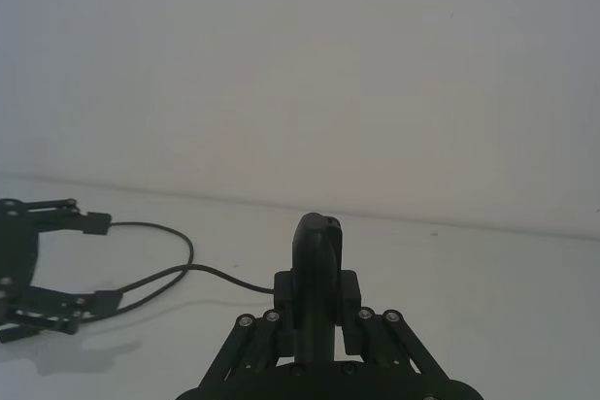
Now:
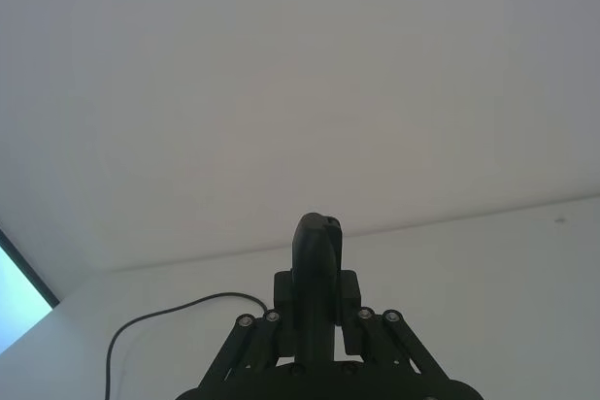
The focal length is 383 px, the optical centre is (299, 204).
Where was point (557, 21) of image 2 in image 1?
[477, 92]
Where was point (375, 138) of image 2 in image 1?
[324, 127]
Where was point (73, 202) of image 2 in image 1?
out of view
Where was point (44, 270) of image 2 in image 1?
out of view
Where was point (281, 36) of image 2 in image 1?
[282, 13]
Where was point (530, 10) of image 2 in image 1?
[465, 76]
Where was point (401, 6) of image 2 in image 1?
[383, 33]
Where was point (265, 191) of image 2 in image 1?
[212, 140]
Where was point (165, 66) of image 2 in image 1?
out of view
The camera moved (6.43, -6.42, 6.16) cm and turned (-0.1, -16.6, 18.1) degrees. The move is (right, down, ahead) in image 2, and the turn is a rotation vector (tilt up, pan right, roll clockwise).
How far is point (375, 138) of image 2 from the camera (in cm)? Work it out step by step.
In image 1: (324, 127)
Lens distortion: small
With the camera's turn undone = (324, 127) rotated by (0.1, 16.6, -18.1) degrees = (411, 100)
Parallax in y = 100 - 138 = -38 px
Pixels from centre = 100 - 204 = -104 px
Depth = (focal length · move down - pixels from centre · move ahead) / parallax = (383 · (-6.42) - (-104) · 6.16) / (-38) = (-2458.86 - (-640.64)) / (-38) = -1818.22 / (-38) = 47.8 cm
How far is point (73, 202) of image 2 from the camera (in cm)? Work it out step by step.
In image 1: out of view, so can't triangulate
Depth ≈ 67.5 cm
